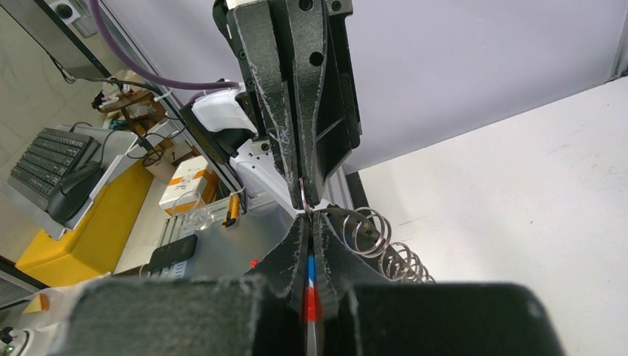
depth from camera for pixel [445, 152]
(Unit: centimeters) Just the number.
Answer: 77.2
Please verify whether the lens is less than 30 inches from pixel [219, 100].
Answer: Yes
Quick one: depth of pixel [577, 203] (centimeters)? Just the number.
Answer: 57.0
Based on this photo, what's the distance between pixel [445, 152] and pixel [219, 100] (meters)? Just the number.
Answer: 0.564
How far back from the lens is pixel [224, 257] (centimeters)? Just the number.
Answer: 79.7
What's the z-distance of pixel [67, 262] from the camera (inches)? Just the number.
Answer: 76.6
